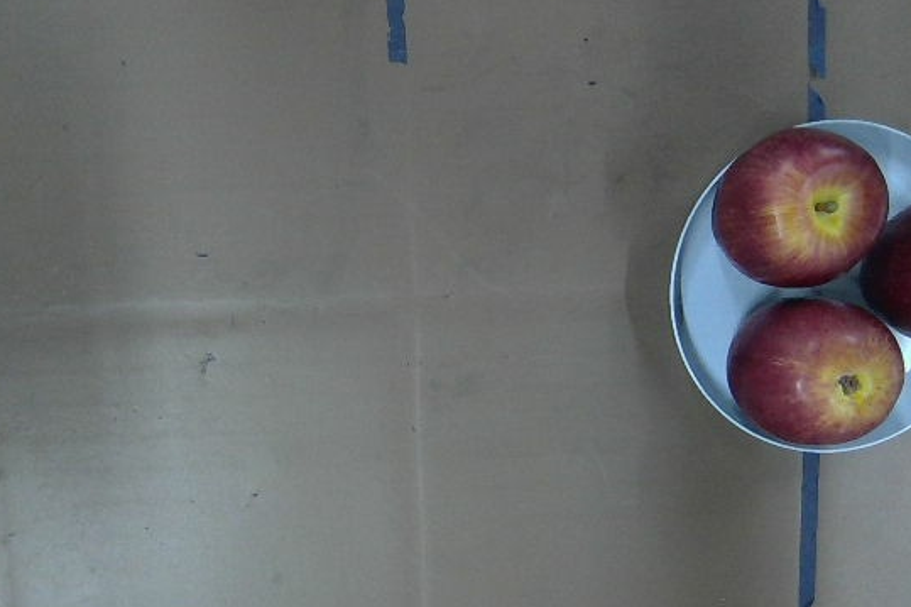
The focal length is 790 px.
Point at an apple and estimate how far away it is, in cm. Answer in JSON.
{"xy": [801, 200], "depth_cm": 36.6}
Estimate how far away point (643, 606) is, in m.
0.460
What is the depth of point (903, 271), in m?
0.388
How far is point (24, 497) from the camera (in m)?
0.449
